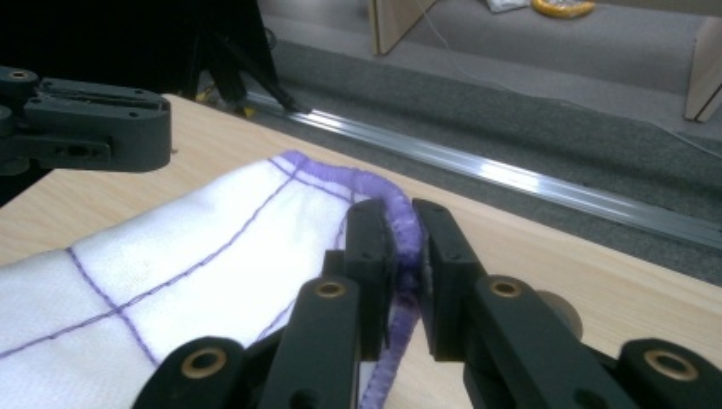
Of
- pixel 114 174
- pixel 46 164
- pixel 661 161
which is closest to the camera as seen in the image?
pixel 46 164

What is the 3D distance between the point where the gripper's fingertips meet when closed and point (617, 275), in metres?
0.266

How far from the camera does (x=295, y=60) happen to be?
5.631 feet

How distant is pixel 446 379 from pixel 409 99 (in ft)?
4.242

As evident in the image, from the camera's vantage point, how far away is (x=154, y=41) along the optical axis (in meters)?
1.169

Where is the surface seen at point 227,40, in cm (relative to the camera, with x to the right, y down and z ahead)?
(-48.1, -59.5, 133.4)

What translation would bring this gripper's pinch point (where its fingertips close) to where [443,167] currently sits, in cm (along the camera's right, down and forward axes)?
(26.3, -12.5, 109.6)

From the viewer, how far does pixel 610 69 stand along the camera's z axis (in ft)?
4.634

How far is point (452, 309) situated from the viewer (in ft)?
0.246

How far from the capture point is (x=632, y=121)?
48.48 inches

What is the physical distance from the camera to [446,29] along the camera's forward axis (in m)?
1.708

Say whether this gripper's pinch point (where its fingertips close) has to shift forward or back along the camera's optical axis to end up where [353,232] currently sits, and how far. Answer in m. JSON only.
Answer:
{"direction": "back", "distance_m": 0.026}

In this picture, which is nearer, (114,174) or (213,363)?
(213,363)

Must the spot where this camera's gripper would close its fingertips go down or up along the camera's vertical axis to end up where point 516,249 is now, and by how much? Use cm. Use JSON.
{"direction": "down", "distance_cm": 3.2}

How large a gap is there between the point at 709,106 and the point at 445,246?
1.539 metres

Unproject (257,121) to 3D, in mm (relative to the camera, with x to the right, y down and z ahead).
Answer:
(-407, -328, 1471)

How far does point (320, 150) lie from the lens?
16.33 inches

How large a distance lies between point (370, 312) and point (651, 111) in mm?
1571

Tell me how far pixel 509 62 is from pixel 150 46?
1323 mm

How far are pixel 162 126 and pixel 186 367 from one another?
108mm

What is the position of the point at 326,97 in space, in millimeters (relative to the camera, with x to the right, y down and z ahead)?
(-140, -436, 1519)

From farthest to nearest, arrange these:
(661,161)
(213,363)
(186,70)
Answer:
(186,70), (661,161), (213,363)

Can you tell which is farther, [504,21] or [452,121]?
[504,21]

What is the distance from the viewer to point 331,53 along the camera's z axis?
1.704 m

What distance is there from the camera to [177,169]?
0.422 metres

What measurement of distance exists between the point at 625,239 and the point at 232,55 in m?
1.403

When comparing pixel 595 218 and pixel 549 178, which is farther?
pixel 549 178
